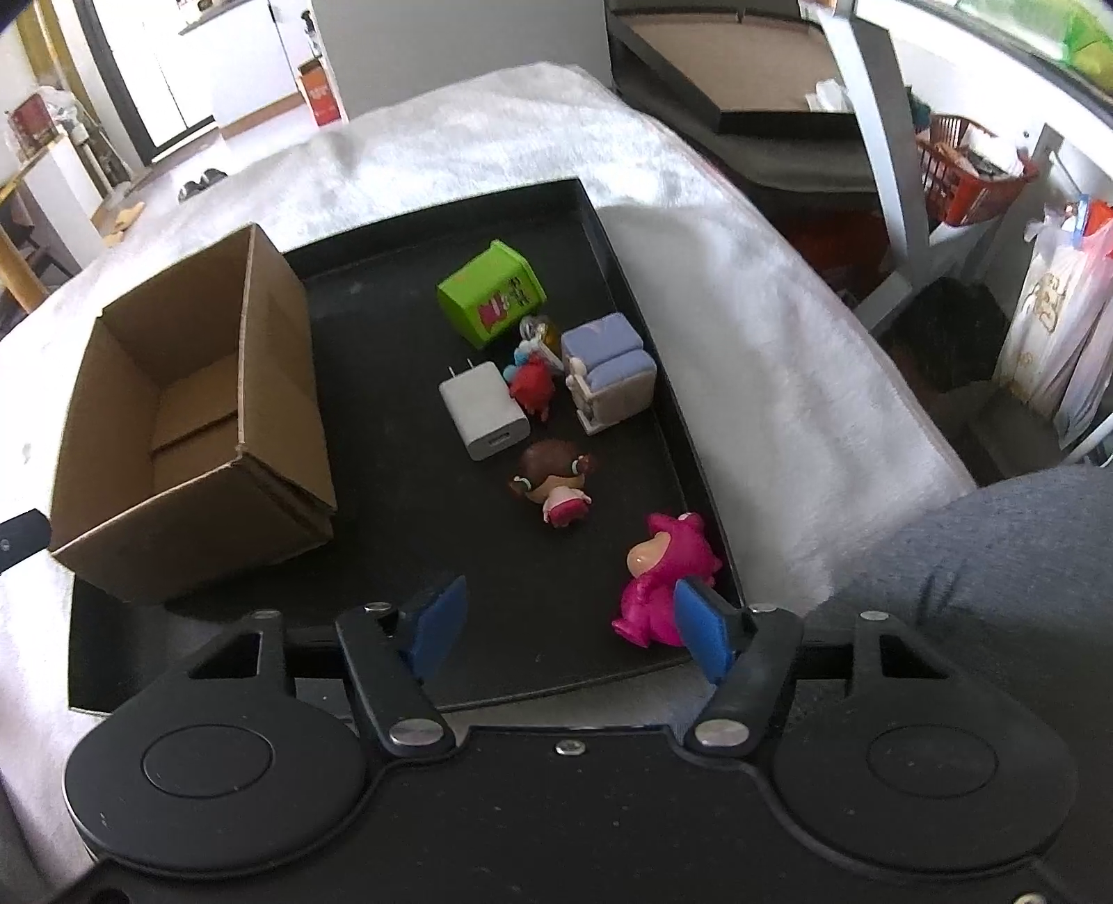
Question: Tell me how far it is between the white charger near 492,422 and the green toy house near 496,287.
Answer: Approximately 0.080 meters

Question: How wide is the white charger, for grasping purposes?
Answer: Approximately 0.033 meters

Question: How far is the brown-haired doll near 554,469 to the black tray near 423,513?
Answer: Approximately 0.075 meters

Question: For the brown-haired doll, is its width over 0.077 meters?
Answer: Nope

